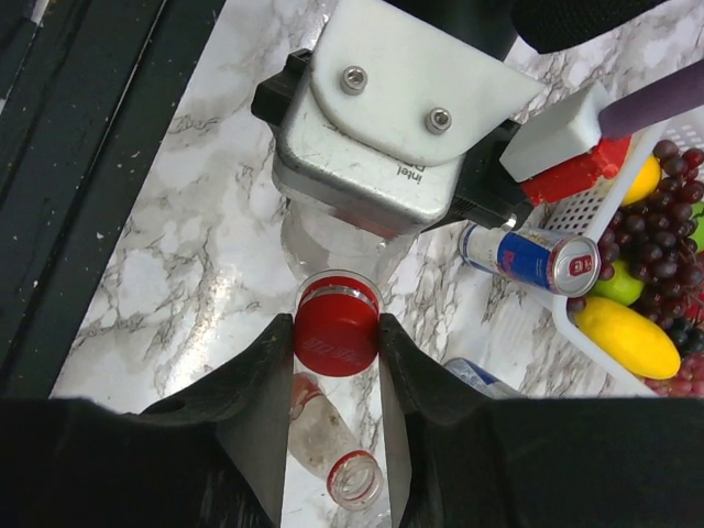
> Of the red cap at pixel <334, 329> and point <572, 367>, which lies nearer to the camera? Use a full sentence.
Out of the red cap at pixel <334, 329> and point <572, 367>, closest to the camera is the red cap at pixel <334, 329>.
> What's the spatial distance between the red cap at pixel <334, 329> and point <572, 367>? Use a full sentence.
Measured point to point, the red cap at pixel <334, 329> and point <572, 367> are 54.3 cm apart.
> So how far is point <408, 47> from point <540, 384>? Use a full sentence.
A string stretched from point <408, 47> to point <540, 384> would measure 55.2 cm.
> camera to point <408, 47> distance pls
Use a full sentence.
The distance between the lens and point <408, 47> is 9.4 cm.
